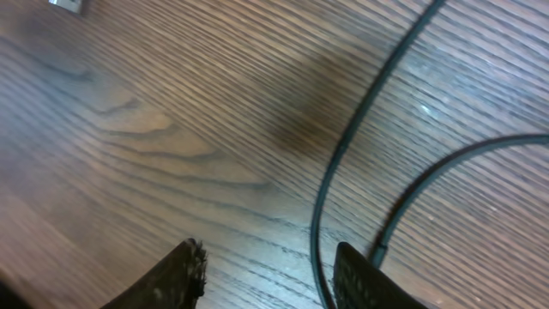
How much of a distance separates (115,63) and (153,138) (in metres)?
0.05

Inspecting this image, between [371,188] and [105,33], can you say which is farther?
[105,33]

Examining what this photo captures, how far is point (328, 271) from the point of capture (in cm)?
14.7

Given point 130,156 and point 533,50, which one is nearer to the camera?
point 533,50

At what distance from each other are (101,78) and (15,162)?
109 millimetres

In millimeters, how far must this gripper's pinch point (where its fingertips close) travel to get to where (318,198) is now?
55

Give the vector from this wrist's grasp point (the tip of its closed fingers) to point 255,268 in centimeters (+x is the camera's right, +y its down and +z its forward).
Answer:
(-1.0, 3.1, 6.5)

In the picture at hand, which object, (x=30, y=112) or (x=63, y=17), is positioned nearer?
(x=63, y=17)

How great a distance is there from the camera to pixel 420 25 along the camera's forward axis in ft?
0.39

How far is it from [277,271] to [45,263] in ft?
0.62

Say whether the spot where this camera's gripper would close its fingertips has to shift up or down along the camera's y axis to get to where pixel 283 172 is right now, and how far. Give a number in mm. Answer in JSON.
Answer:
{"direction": "up", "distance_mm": 25}

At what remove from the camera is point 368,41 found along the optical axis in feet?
0.41

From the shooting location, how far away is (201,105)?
154 millimetres

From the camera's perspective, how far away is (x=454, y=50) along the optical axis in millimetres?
115

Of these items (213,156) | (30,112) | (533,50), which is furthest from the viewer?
(30,112)

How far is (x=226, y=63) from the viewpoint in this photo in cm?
14.6

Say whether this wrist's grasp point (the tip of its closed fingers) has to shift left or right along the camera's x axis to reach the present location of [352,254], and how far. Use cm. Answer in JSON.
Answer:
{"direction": "right", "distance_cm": 2.4}

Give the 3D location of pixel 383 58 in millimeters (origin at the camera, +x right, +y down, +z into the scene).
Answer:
(50, -42, 124)

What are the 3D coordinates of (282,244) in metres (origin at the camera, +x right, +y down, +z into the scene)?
(0.006, 0.050, 0.152)

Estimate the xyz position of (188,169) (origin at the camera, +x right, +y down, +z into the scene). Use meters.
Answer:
(-0.049, 0.009, 0.163)

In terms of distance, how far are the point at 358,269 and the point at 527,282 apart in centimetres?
10.4

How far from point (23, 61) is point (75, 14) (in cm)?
5.7

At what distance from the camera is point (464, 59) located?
0.377 ft

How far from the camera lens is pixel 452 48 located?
4.55 inches

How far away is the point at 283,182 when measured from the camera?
0.15 m

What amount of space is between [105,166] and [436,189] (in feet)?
0.63

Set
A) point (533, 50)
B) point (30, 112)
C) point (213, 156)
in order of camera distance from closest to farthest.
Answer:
point (533, 50) → point (213, 156) → point (30, 112)
